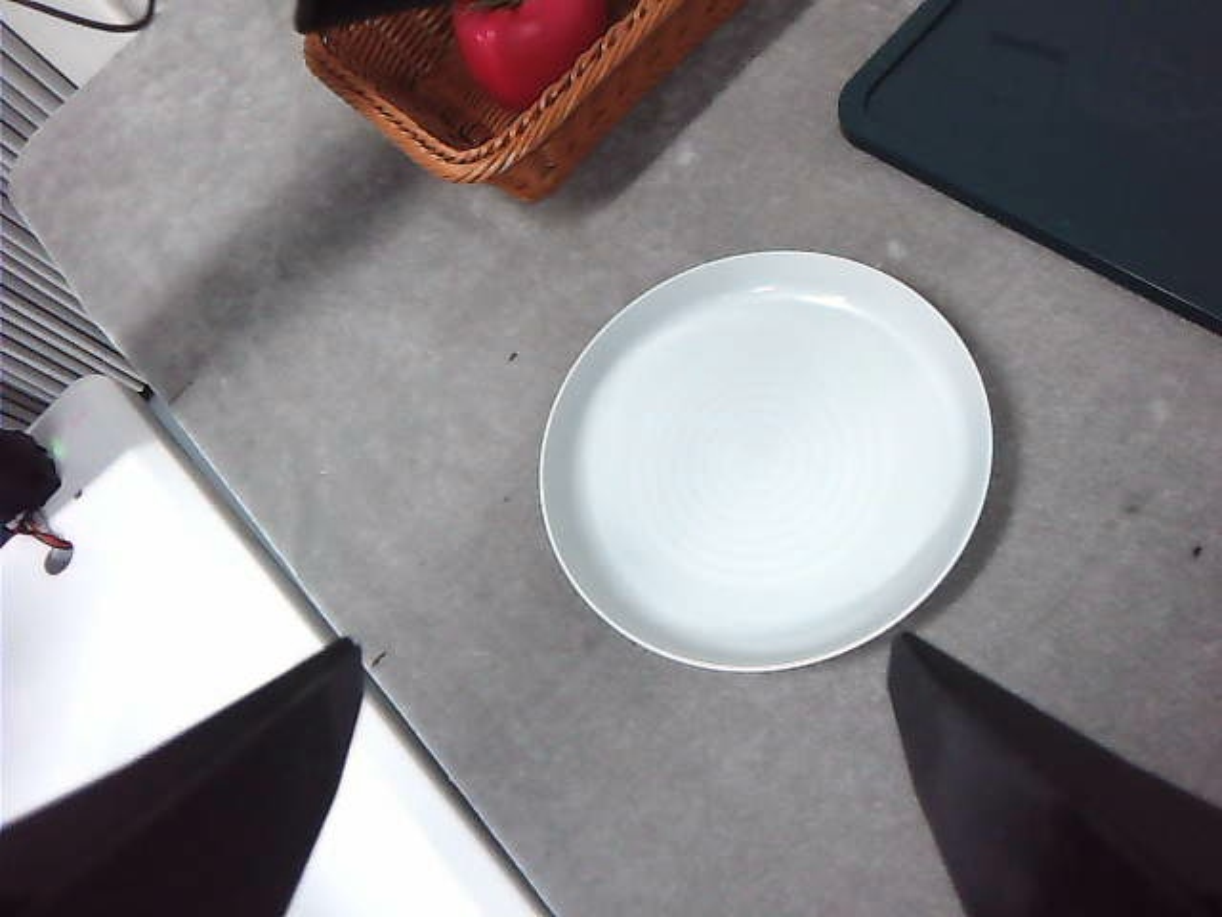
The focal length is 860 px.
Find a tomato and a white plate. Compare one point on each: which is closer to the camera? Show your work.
Tomato: pixel (520, 46), depth ~ 43.9 cm
White plate: pixel (766, 463), depth ~ 36.4 cm
Compare the depths: 36.4 < 43.9
Closer to the camera: white plate
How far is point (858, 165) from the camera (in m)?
0.410
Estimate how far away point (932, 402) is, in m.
0.349
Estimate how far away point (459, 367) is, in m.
0.443
